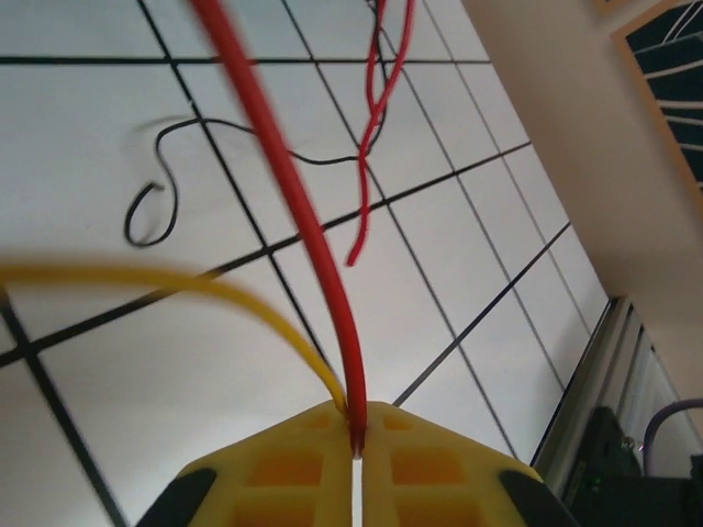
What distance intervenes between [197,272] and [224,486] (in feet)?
0.425

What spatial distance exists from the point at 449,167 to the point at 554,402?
20.1 cm

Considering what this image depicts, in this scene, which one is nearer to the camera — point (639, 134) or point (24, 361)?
point (24, 361)

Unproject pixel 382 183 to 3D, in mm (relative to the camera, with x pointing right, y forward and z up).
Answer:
(22, 280, 53)

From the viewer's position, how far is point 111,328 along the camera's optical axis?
5.94 inches

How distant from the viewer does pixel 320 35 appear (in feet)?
0.937

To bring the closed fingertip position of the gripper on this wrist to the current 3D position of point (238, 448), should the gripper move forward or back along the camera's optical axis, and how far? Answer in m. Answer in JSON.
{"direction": "back", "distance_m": 0.023}

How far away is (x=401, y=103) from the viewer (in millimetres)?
326

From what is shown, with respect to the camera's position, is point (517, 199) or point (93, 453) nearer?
point (93, 453)

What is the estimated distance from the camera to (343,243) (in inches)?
9.43

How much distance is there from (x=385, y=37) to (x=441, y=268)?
0.631 feet

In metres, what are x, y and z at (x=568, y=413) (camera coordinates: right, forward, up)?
(0.175, 0.345, -0.118)

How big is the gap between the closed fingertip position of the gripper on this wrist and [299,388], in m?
0.104

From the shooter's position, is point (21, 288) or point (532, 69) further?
point (532, 69)

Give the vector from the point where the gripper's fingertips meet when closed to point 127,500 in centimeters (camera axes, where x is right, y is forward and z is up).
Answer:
(-7.3, 4.5, -4.1)

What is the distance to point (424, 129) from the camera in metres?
0.338

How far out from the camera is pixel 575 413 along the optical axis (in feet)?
1.151

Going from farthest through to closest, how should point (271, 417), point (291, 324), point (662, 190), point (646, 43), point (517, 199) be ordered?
point (662, 190) → point (646, 43) → point (517, 199) → point (291, 324) → point (271, 417)

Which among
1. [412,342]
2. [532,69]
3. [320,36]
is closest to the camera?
[412,342]

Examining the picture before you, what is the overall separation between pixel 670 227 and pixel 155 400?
0.555 m

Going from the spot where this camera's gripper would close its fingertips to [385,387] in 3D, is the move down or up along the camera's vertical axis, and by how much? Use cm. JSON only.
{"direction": "down", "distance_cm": 2.9}

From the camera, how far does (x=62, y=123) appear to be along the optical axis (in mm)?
162

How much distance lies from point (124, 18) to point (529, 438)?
340 mm

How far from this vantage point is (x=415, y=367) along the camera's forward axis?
246 millimetres

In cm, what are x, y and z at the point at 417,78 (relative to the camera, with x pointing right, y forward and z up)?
(5.7, 35.7, 15.5)

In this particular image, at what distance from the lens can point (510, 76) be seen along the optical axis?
529mm

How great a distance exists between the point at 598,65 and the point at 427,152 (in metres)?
0.295
